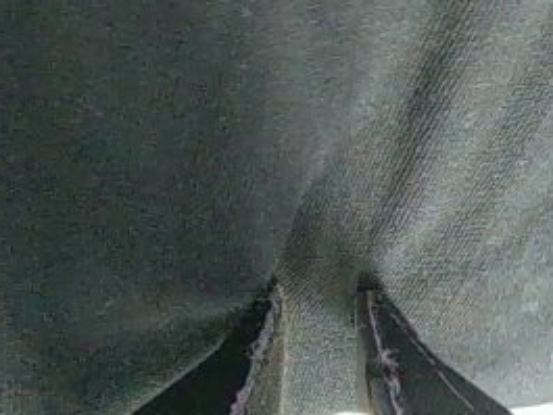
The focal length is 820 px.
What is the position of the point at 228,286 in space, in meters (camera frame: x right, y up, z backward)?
(-0.008, -0.013, -0.138)

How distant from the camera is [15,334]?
123 millimetres

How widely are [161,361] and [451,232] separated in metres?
0.055

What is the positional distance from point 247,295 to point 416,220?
3.2 cm

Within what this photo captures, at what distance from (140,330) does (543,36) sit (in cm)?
7.9

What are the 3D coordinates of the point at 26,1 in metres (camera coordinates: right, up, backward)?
(-0.029, 0.024, -0.097)

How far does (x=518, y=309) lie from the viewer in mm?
167

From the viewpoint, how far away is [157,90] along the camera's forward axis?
0.110 metres

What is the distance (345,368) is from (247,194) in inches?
2.10

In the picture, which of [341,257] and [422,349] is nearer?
[422,349]

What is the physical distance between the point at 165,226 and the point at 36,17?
0.039 meters

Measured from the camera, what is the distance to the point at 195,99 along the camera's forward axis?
112mm

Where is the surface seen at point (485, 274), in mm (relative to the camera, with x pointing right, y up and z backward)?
(41, -13, -156)

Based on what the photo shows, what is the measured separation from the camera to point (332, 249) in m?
0.141

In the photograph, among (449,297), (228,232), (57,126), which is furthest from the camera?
(449,297)

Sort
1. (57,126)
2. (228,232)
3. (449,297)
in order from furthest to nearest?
(449,297) → (228,232) → (57,126)

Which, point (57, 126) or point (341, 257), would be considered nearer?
point (57, 126)

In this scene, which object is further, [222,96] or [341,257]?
[341,257]

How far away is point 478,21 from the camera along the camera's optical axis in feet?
0.391

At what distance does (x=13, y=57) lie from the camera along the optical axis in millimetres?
101

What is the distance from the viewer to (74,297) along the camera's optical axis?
125 millimetres

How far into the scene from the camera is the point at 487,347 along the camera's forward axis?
0.172m

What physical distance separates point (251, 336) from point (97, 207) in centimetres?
2.9
